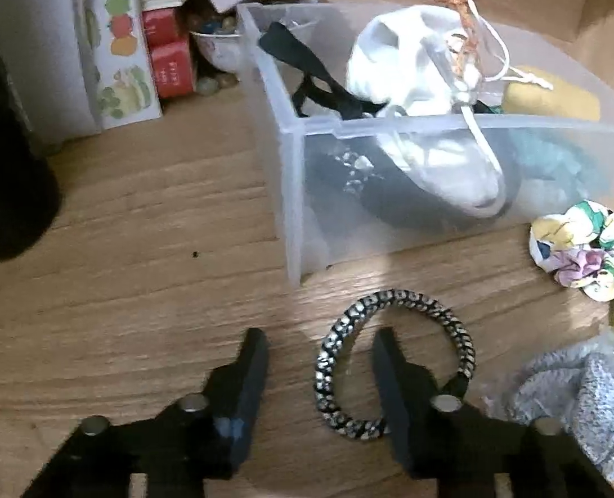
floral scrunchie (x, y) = (586, 248)
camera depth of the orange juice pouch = orange juice pouch not found
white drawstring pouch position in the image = (406, 57)
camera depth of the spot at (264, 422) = 0.110 m
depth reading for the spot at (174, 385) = 0.117 m
